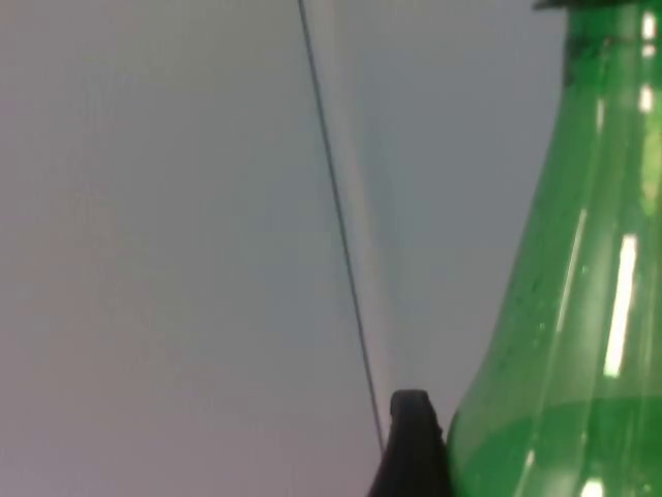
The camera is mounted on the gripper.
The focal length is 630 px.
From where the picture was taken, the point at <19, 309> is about 12.2 inches away.
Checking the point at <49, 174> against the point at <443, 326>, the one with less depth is the point at <49, 174>.
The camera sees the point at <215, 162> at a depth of 13.2 inches.
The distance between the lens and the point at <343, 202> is 14.7 inches.
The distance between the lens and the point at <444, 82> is 15.0 inches.
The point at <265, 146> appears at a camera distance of 13.6 inches.
